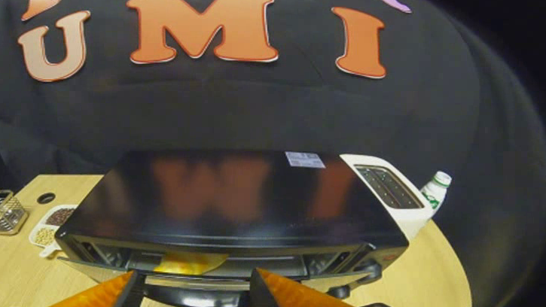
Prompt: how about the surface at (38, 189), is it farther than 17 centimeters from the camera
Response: Yes.

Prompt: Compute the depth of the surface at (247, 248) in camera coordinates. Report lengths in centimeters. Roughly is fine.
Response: 20 centimeters.

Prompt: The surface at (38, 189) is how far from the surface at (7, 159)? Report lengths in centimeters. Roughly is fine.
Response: 36 centimeters.

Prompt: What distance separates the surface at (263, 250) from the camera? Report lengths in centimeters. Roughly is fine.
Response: 21 centimeters.

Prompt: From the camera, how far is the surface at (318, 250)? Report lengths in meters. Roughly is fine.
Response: 0.22 meters.

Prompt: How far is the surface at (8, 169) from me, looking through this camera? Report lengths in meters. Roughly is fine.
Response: 0.32 meters.

